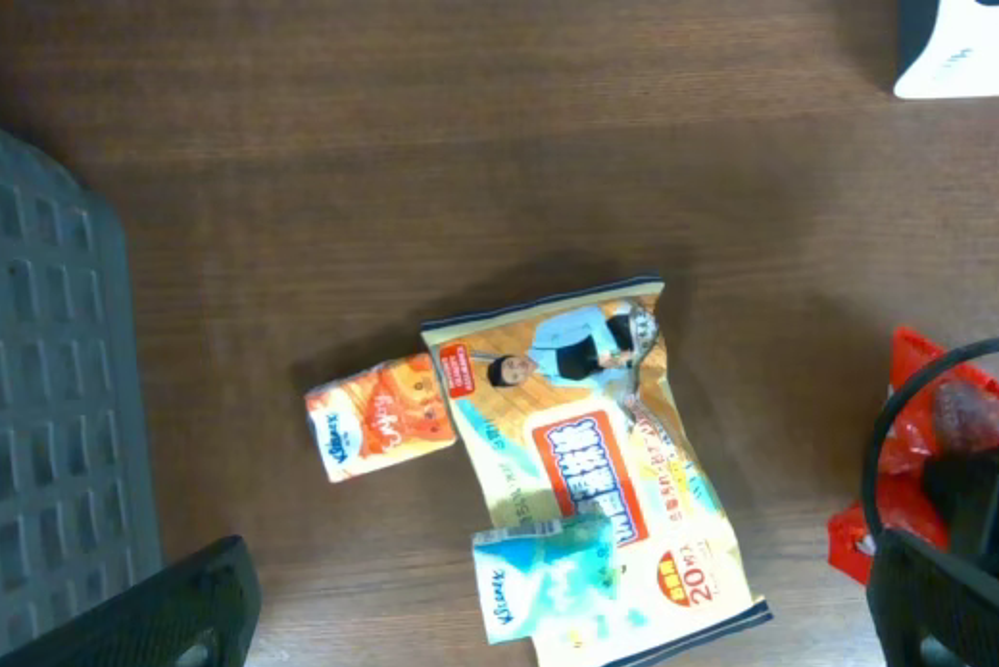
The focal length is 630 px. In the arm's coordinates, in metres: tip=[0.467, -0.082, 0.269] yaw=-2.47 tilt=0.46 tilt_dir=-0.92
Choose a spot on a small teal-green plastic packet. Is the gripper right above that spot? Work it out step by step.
Small teal-green plastic packet: pixel (548, 577)
Where the gripper would land: (560, 415)
Error right in the image ~ -0.005 m
Error up in the image ~ -0.080 m
Image right, in the arm's axes = (cos(yaw), sin(yaw)) = (cos(-2.47), sin(-2.47)) = (-0.783, -0.622)
Image up, in the arm's axes = (-sin(yaw), cos(yaw)) = (0.622, -0.783)
Move = error right * image right + error up * image up = -0.005 * (-0.783, -0.622) + (-0.080) * (0.622, -0.783) = (-0.046, 0.066) m
Goal = tip + move = (0.467, -0.082) + (-0.046, 0.066) = (0.421, -0.016) m
Distance to move = sqrt((-0.046)**2 + 0.066**2) = 0.080 m
Lined up (within 0.02 m)? 0.080 >= 0.02, so no
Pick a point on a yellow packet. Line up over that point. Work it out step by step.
Yellow packet: pixel (552, 364)
Where the gripper would land: (560, 415)
Error right in the image ~ -0.004 m
Error up in the image ~ 0.027 m
Image right, in the arm's axes = (cos(yaw), sin(yaw)) = (cos(-2.47), sin(-2.47)) = (-0.783, -0.622)
Image up, in the arm's axes = (-sin(yaw), cos(yaw)) = (0.622, -0.783)
Move = error right * image right + error up * image up = -0.004 * (-0.783, -0.622) + 0.027 * (0.622, -0.783) = (0.020, -0.019) m
Goal = tip + move = (0.467, -0.082) + (0.020, -0.019) = (0.487, -0.101) m
Distance to move = sqrt(0.020**2 + (-0.019)**2) = 0.028 m
Lined up before moving (within 0.02 m)? 0.028 >= 0.02, so no
